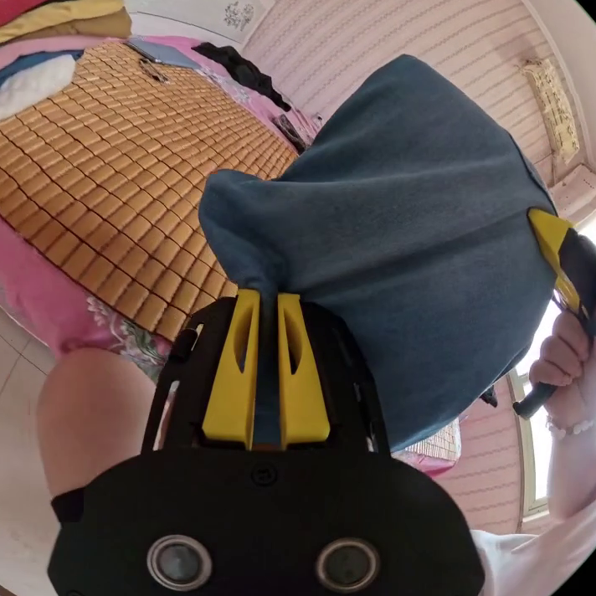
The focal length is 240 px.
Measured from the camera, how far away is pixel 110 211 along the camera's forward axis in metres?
0.203

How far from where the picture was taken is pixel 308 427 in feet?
0.211

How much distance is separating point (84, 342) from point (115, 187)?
0.191 metres

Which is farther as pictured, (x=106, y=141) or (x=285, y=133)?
(x=285, y=133)

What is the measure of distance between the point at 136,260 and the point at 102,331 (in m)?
0.084

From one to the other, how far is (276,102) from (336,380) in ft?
4.670

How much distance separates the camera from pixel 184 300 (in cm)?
24.1

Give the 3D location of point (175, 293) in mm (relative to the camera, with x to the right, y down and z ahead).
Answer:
(-134, -4, 237)

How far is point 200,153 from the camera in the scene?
369 millimetres

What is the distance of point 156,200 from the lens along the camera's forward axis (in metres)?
0.258

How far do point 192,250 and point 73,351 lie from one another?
184 mm

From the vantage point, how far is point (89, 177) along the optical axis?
0.192 metres

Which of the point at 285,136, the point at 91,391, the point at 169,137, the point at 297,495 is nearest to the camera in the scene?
the point at 297,495

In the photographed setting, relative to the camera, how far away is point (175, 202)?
28.2 cm

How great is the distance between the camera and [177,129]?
34.8cm

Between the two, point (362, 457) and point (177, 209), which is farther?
point (177, 209)

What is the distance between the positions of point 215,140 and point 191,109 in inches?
4.90

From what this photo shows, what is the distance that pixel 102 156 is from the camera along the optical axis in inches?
8.31

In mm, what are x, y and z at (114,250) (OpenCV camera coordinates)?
(-191, -49, 196)

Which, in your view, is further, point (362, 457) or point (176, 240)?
point (176, 240)

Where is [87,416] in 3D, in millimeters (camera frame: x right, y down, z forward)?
(-188, 112, 143)

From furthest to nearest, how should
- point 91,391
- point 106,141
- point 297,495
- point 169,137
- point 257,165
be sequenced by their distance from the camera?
point 257,165
point 169,137
point 106,141
point 91,391
point 297,495

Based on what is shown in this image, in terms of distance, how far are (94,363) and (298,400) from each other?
0.719 feet
